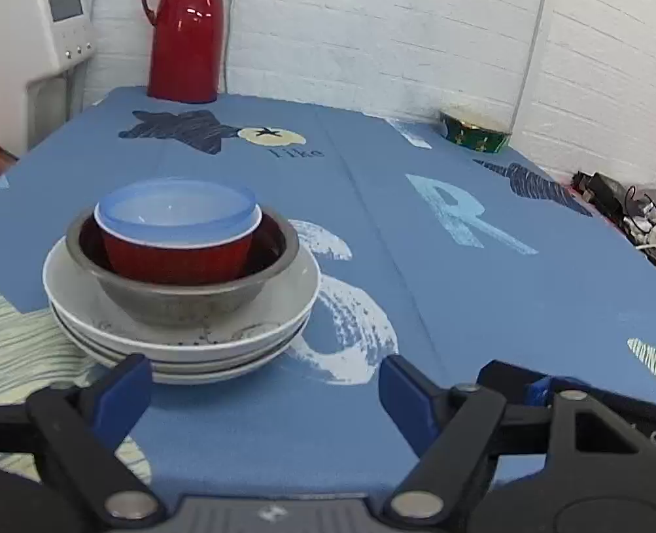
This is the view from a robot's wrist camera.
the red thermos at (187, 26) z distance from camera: 0.764 metres
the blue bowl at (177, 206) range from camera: 0.292 metres
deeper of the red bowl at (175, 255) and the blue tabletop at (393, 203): the blue tabletop
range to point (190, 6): 0.752 metres
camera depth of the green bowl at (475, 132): 0.896 metres
